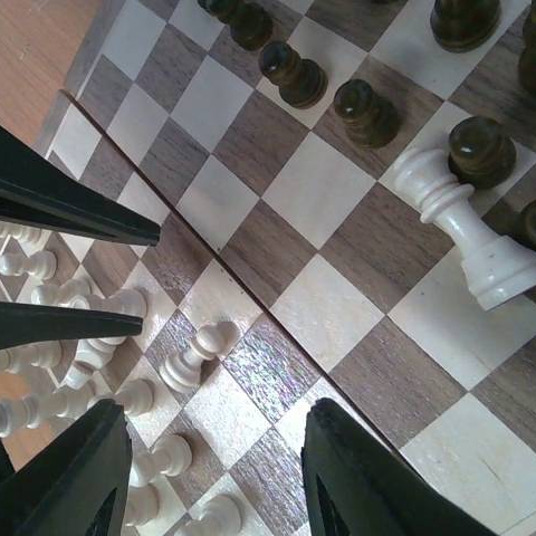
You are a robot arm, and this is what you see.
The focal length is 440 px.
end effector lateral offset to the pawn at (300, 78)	Right: 27 millimetres
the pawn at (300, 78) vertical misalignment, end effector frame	Up: 66 millimetres
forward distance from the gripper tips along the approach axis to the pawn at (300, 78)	83 millimetres
